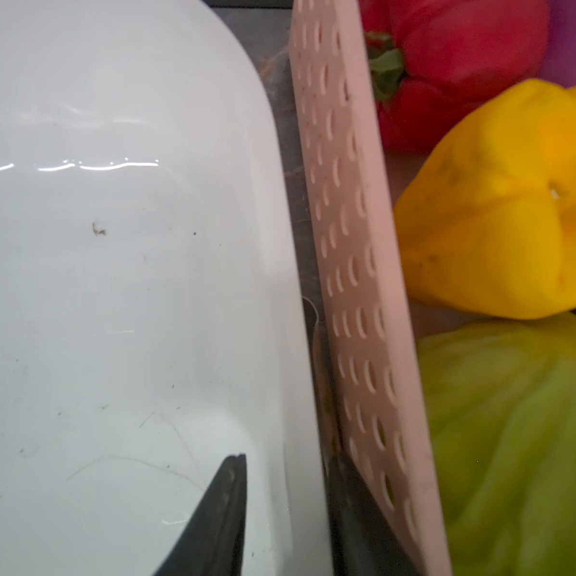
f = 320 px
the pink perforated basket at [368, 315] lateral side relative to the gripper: right
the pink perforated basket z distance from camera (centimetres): 8
